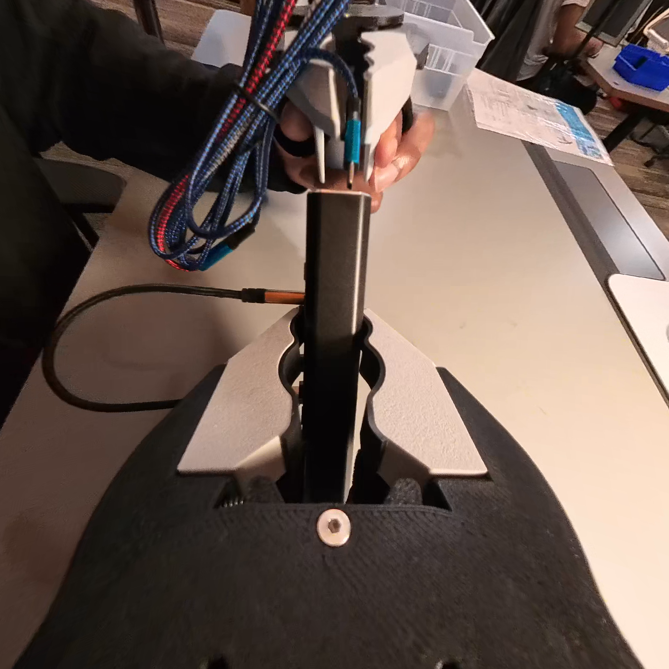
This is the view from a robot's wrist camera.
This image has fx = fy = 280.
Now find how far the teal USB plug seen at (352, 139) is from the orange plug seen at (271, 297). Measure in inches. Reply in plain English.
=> Straight-line distance, the orange plug seen at (271, 297) to the teal USB plug seen at (352, 139): 3.0 inches.
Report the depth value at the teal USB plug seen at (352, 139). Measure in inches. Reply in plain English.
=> From the viewpoint of this photo, the teal USB plug seen at (352, 139) is 4.2 inches away.
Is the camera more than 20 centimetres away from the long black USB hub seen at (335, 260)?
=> no
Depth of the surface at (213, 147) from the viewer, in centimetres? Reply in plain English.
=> Along the camera's viewing axis, the surface at (213, 147) is 11.3 centimetres out.
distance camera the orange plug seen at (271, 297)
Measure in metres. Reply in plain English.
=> In this image, the depth of the orange plug seen at (271, 297) is roughly 0.140 metres.
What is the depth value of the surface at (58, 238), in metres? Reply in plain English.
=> In camera coordinates, the surface at (58, 238) has a depth of 0.252 metres.
